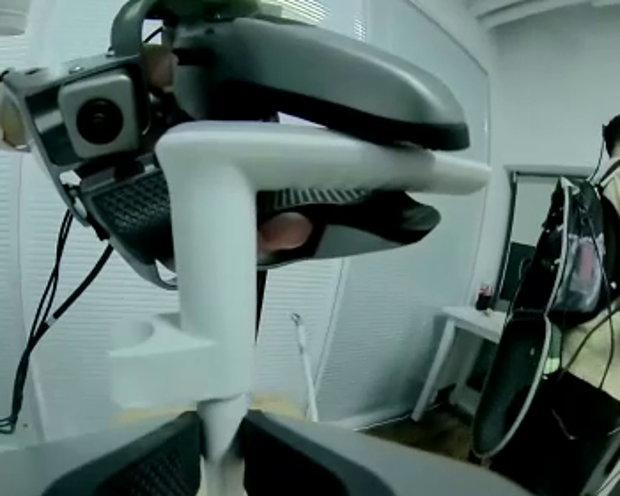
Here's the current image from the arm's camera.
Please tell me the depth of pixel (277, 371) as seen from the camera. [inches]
42.2in
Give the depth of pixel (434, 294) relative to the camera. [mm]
1635mm
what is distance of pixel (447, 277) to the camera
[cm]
168.5cm
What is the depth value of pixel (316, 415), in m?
0.680m
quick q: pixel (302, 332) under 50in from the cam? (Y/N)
Y
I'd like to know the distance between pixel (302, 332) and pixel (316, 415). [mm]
241mm
